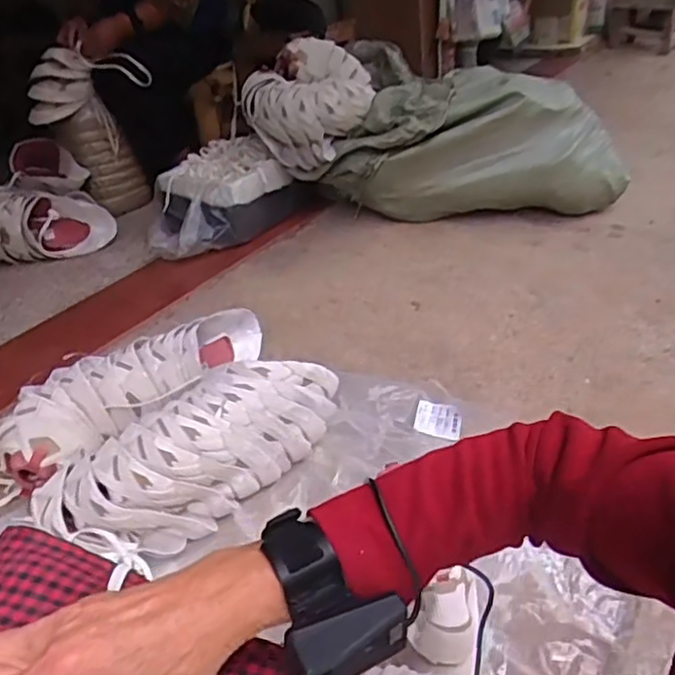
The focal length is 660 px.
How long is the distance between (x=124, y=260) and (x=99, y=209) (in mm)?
186

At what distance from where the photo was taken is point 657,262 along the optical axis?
1596 mm

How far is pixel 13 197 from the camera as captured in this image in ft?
5.459

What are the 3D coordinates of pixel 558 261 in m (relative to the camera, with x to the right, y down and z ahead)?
(0.533, -0.184, 1.590)

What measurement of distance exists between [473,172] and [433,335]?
1.743 feet

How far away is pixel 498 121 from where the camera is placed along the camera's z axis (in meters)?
1.645

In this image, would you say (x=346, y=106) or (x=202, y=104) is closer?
(x=346, y=106)

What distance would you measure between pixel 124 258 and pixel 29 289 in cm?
22.8

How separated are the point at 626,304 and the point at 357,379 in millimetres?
692

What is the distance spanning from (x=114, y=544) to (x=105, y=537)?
15 millimetres

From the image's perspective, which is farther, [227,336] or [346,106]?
[346,106]

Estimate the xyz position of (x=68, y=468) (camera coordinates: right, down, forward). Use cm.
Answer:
(-38.6, 18.8, 94.7)

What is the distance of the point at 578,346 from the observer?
1313 millimetres

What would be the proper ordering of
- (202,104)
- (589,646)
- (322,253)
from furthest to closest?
(202,104)
(322,253)
(589,646)

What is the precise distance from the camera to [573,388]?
1231mm

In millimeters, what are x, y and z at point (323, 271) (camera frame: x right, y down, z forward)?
(-34, -160, 1610)

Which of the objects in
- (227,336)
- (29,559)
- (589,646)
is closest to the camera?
(29,559)

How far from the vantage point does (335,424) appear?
3.665 ft

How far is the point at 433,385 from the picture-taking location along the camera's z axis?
1174 millimetres

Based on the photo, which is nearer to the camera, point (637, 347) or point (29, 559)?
point (29, 559)

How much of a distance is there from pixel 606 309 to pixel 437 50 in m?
1.111

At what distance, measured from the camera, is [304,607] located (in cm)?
36.4

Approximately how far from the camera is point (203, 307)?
1.441m
